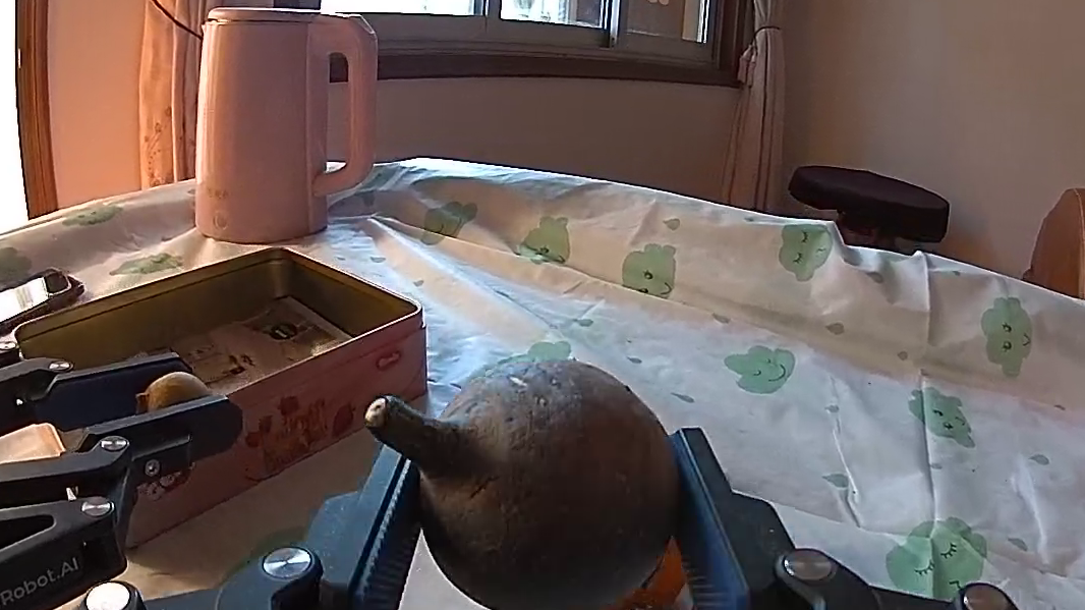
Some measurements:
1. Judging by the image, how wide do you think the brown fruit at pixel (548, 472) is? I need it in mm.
42mm
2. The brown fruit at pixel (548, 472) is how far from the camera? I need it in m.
0.090m
